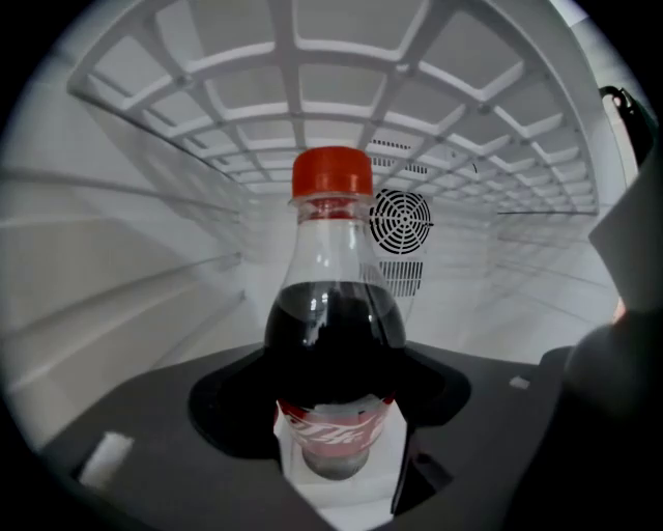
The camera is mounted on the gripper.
The round fan vent at <401, 219> further away than the spot at <449, 167>? Answer: Yes
Give an estimate of the distance between the round fan vent at <401, 219> and the spot at <437, 367>. Report lengths in metres. Roughly is fine. Answer: 0.14 m
How far from the camera would you say the spot at <430, 162> is? Report lengths in metres. Roughly is fine. Answer: 0.08 m
How far is the spot at <310, 134> away from the spot at <430, 162>? Report lengths in metres. Roughly is fine. Answer: 0.13 m
What is the depth value of the spot at <391, 158>? Report lengths in metres. Roughly is fine. Answer: 0.09 m
For this image, is the spot at <437, 367> less than 0.053 m away from the camera? Answer: No
